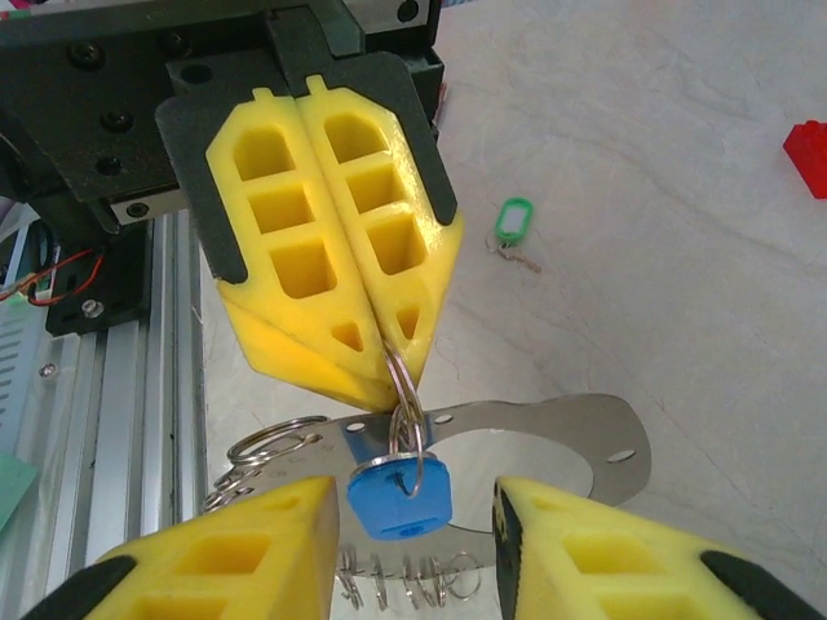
Which answer, left or right, is the true side of the gripper where the mint green key at 514,222 sits in the camera view? Format: JSON -> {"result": "right"}
Would it be accurate to say the blue key at 401,500 is farther from the camera than the mint green key at 514,222? Format: JSON -> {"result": "no"}
